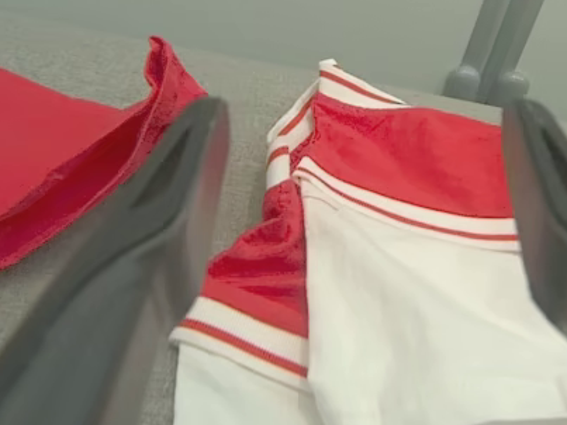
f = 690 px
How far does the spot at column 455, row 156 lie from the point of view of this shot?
~0.310 m
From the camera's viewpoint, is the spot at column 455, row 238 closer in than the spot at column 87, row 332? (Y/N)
N
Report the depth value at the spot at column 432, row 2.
~0.629 m
